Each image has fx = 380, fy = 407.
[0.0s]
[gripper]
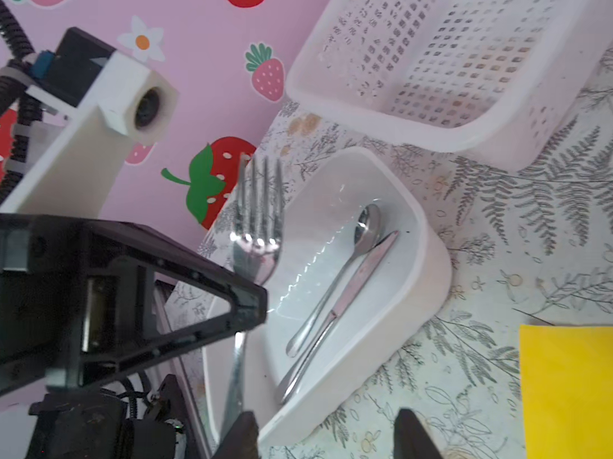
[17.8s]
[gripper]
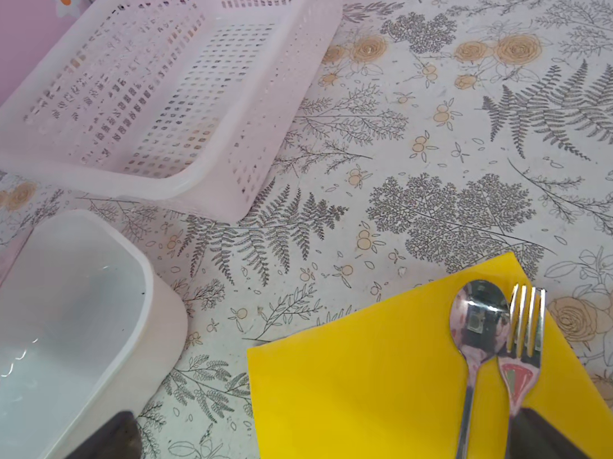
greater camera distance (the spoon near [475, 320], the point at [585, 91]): The point at [585, 91]
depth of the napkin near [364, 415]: 9.3 inches
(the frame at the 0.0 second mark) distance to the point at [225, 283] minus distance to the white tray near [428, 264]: -2.9 inches
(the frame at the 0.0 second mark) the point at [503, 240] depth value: 10.6 inches
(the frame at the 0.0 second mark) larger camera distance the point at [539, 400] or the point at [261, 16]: The point at [261, 16]
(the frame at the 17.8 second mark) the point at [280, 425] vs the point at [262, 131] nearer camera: The point at [280, 425]
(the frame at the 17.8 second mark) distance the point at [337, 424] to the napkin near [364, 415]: 0.7 inches
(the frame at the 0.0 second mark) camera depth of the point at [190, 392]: 19.2 inches
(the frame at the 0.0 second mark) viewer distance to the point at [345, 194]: 14.8 inches
